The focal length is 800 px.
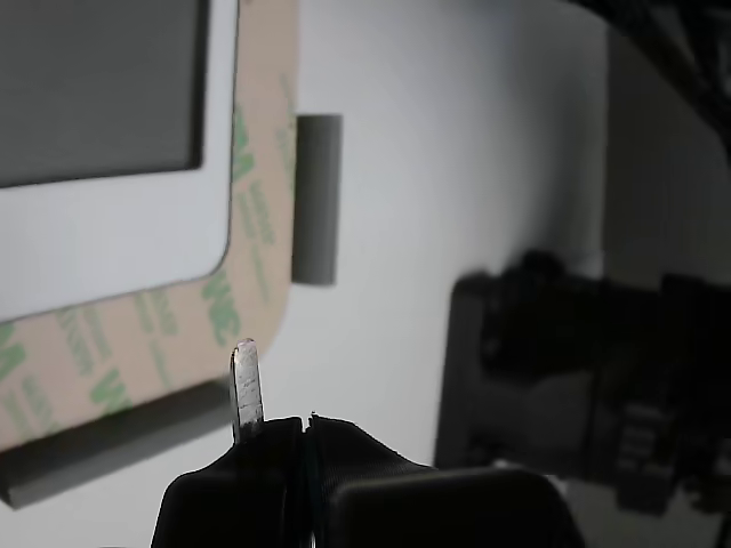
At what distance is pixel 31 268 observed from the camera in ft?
0.567

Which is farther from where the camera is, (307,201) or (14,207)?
(307,201)

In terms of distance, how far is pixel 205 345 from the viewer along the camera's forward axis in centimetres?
22.8

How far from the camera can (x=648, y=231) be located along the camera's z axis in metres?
0.459

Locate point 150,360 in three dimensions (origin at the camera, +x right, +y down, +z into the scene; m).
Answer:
(-0.063, 0.019, 0.209)

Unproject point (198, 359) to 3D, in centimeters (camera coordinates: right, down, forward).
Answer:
(-5.3, 2.0, 22.6)

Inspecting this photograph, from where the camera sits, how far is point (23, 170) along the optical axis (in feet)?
0.548

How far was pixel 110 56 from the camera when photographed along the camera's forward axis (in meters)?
0.183

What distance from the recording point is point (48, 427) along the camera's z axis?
0.179 m

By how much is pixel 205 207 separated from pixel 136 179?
0.092 ft

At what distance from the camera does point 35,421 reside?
17.6 cm

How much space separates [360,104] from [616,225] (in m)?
0.251

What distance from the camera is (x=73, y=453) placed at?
0.603 ft

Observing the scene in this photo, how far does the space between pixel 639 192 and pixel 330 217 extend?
26.9 centimetres

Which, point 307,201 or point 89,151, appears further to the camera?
point 307,201

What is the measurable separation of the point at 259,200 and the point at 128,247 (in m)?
0.054

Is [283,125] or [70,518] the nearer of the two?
[70,518]

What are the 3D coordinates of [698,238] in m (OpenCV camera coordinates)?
(0.194, -0.033, 0.441)

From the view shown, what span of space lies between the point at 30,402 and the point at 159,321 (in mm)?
49

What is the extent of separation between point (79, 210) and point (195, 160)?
0.043 metres

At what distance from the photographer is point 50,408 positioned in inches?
7.08
